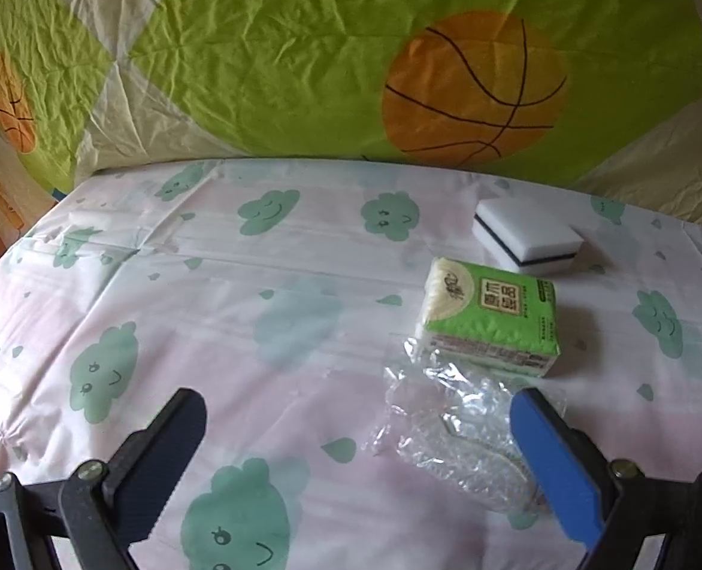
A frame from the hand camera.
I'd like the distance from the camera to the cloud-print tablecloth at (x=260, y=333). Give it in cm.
The depth is 19.0 cm.

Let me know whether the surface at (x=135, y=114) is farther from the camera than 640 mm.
no

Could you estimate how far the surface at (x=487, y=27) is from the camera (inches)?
Looks like 7.9 in.

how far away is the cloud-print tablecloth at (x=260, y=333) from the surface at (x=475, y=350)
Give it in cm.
Roughly 11.0 cm in a straight line.

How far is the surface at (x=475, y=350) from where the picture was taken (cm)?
Roughly 16.1 cm.

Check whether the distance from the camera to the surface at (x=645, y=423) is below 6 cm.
no

